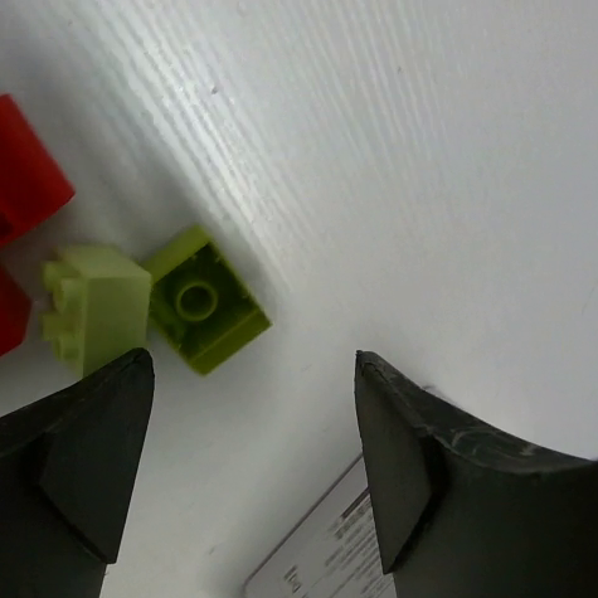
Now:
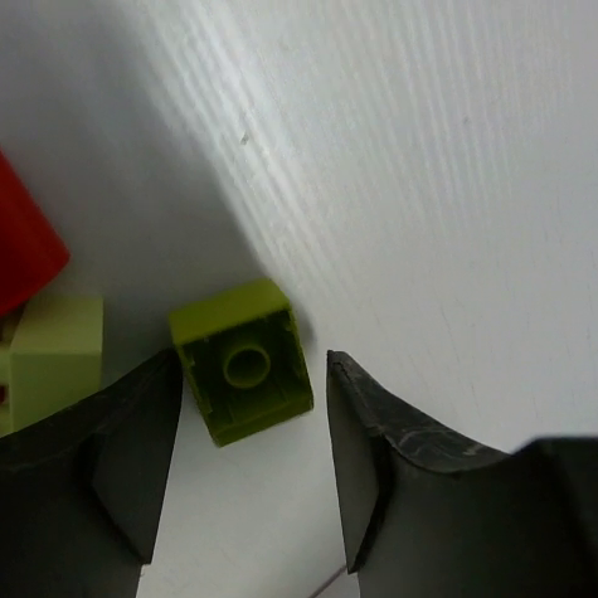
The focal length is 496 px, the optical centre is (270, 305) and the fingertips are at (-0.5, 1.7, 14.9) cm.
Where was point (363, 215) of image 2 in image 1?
[320, 155]
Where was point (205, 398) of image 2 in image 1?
[177, 329]
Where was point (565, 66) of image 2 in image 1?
[479, 20]
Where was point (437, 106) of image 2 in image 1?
[373, 58]
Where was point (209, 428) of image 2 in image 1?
[184, 358]
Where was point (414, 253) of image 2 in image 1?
[367, 188]
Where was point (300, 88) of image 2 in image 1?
[257, 46]
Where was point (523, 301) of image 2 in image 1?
[468, 229]
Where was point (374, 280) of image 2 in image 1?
[334, 213]
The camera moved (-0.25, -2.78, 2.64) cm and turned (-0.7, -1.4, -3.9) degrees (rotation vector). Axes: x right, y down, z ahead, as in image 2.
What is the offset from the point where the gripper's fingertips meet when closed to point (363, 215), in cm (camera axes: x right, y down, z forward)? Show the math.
Same point in image 1: (320, 155)
Lens distortion: small
Without the rotation = (320, 155) rotated by (0.7, 1.4, 3.9) degrees = (343, 152)
Shift in y = 152 − 215 = -63 px
Pixels from centre = 152 − 305 = -153 px
Depth = (focal length × move down − pixels from centre × move ahead) / shift = (496 × (-2.78) − (-153) × 2.64) / (-63) = (-1378.88 − (-403.92)) / (-63) = -974.96 / (-63) = 15.5 cm
Right of the camera = (x − centre x) × depth / focal length = (363 − 270) × 15.5 / 496 = 2.9 cm
Down from the camera = (y − centre y) × depth / focal length = (215 − 305) × 15.5 / 496 = -2.8 cm
Offset = (right, down, depth) − fingertips = (2.9, -2.8, 15.5) − (-0.5, 1.7, 14.9) = (3.4, -4.5, 0.6) cm
If I closed now, would that point be between the fingertips? no
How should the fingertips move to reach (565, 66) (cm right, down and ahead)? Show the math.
Same point in image 1: (479, 20)
Lens distortion: small
Without the rotation = (479, 20) rotated by (0.7, 1.4, 3.9) degrees = (515, 24)
Shift in x = 515 − 565 = -50 px
Pixels from centre = 515 − 270 = 245 px
Depth = (focal length × move right − pixels from centre × move ahead) / shift = (496 × (-0.25) − 245 × 2.64) / (-50) = (-124 − 646.8) / (-50) = -770.8 / (-50) = 15.4 cm
Right of the camera ≈ 9.3 cm
Down from the camera ≈ -7.6 cm
Offset = (right, down, depth) − fingertips = (9.3, -7.6, 15.4) − (-0.5, 1.7, 14.9) = (9.8, -9.3, 0.5) cm
If I closed now, would that point be between the fingertips? no
